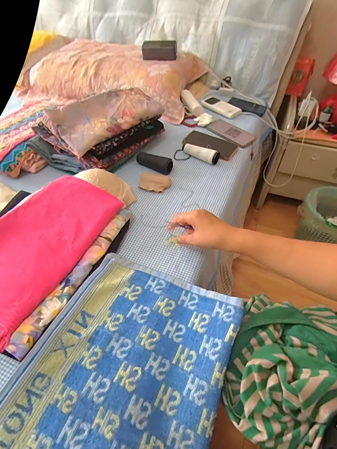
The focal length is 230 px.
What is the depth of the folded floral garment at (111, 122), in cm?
64.7
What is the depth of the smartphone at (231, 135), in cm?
78.4
